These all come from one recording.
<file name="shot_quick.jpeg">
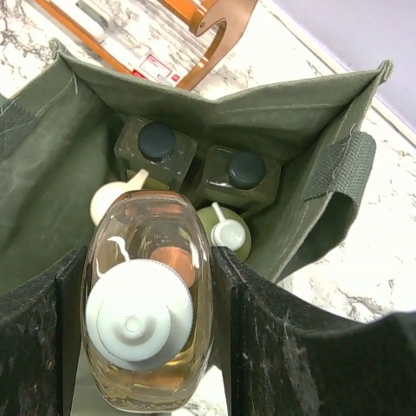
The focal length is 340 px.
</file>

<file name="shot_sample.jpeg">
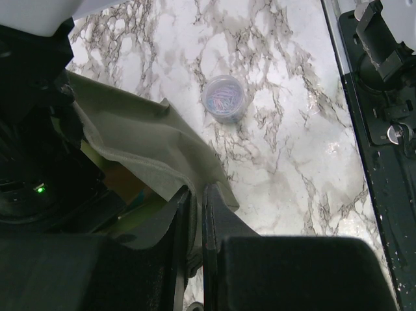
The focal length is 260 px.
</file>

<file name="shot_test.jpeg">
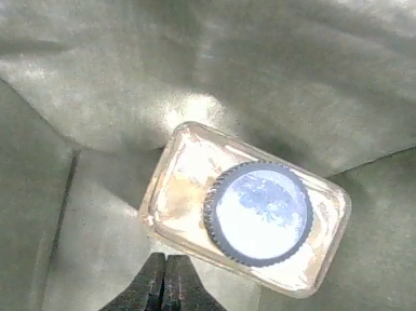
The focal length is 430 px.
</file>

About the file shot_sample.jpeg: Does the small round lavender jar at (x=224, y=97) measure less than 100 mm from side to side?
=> Yes.
